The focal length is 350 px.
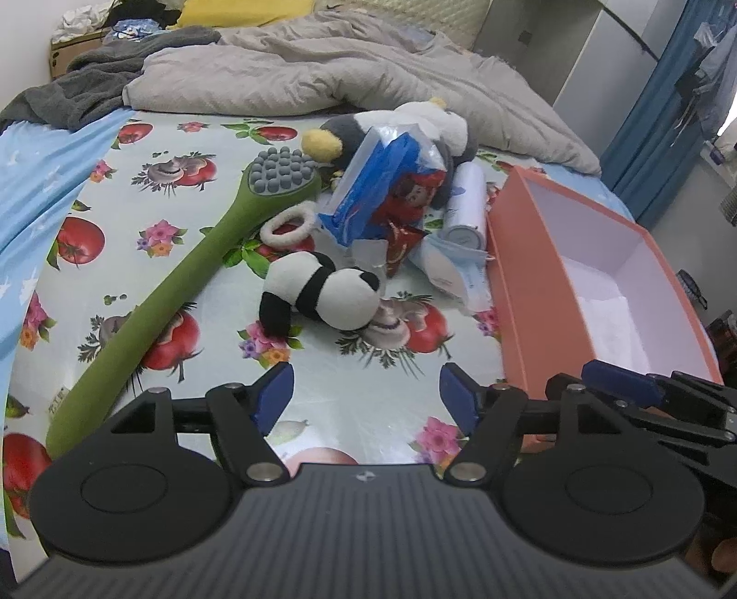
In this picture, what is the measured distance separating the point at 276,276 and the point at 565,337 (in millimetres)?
258

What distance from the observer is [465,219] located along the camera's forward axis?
412mm

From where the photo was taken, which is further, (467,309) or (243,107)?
(243,107)

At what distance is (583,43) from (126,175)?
7.082ft

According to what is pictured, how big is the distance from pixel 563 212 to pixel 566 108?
1757 mm

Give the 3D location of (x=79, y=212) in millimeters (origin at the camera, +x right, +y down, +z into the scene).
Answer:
(-344, -93, 297)

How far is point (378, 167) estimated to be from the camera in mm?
320

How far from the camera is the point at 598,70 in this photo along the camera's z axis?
1382 mm

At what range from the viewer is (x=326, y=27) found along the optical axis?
75.9 centimetres

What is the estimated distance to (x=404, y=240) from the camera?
0.359m

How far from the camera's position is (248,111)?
1.758ft

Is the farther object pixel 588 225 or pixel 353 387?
pixel 588 225

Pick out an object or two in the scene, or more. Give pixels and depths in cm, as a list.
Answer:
- open pink box [594,281]: 49.9 cm
- wrapped face mask [452,267]: 39.2 cm
- crumpled grey duvet [323,69]: 54.8 cm
- small panda plush [323,290]: 28.9 cm
- green massage brush [184,286]: 28.8 cm
- white spray can [465,208]: 43.0 cm

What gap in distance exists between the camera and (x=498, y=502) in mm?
50

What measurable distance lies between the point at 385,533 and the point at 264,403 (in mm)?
65

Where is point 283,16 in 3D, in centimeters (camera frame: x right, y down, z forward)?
(-37.5, -123.0, 115.6)

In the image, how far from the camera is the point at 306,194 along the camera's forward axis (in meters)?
0.406

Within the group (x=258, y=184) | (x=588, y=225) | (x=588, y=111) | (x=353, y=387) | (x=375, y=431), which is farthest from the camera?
(x=588, y=111)
